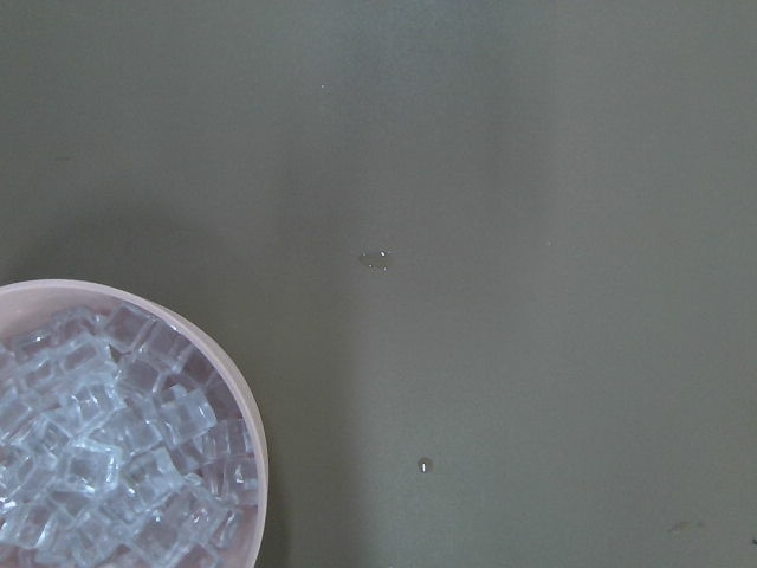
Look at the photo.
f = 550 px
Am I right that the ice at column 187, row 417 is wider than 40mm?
no
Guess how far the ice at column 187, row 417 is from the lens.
29.9cm
